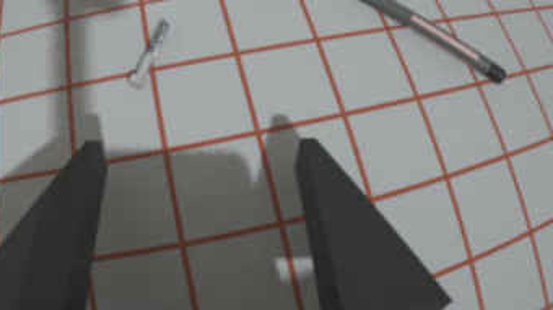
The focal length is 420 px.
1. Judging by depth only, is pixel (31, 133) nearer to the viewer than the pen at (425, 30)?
Yes
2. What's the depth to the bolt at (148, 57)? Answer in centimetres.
14.8 cm
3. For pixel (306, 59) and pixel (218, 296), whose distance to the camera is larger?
Pixel (306, 59)
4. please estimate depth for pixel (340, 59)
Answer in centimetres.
16.4 cm
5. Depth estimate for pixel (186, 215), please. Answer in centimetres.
13.8 cm
